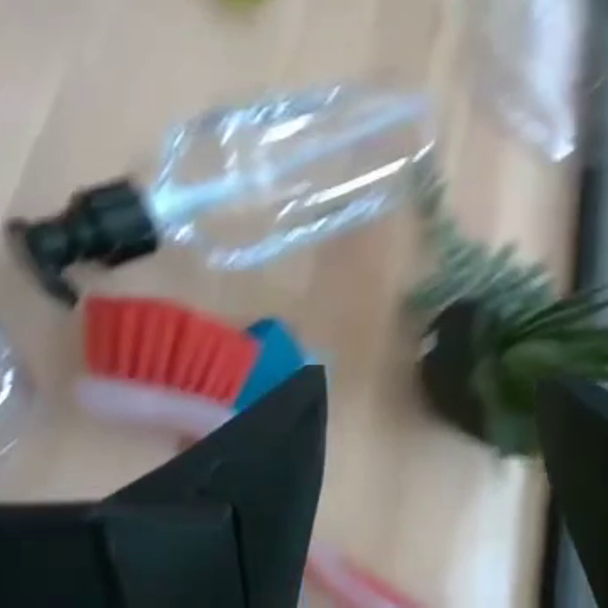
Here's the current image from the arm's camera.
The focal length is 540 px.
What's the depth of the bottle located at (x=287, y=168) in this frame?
Around 30 cm
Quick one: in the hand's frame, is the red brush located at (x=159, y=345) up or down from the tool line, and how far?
Down by 3 cm
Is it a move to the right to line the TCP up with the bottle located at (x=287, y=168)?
No
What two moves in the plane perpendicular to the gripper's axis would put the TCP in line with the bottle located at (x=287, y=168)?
Left by 6 cm, up by 2 cm
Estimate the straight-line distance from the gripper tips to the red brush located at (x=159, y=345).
Around 12 cm
